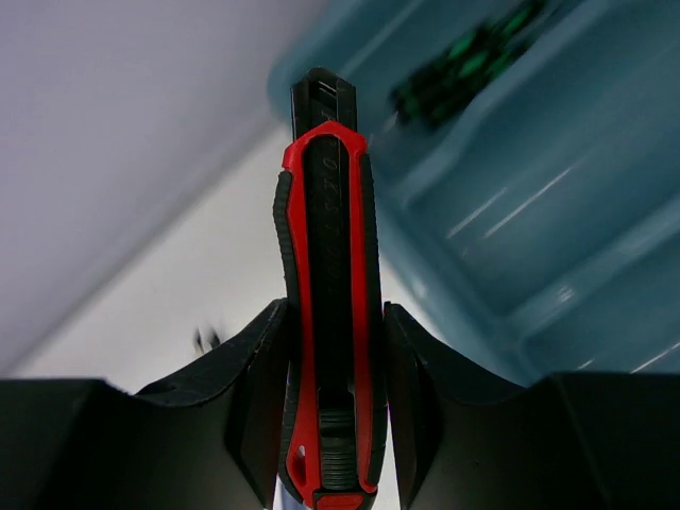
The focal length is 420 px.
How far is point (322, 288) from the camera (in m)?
0.136
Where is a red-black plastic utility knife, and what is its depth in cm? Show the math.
Position in the image: (324, 207)
Edges: (287, 290), (380, 288)
Apparent size = sqrt((380 - 287)^2 + (290 - 288)^2) = 93 px
True size ≈ 3.0 cm
Distance from the camera = focal length * true size / apparent size = 420 * 3.0 / 93 = 13.5 cm
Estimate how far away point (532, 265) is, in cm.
29.9
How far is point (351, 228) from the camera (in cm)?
13.6
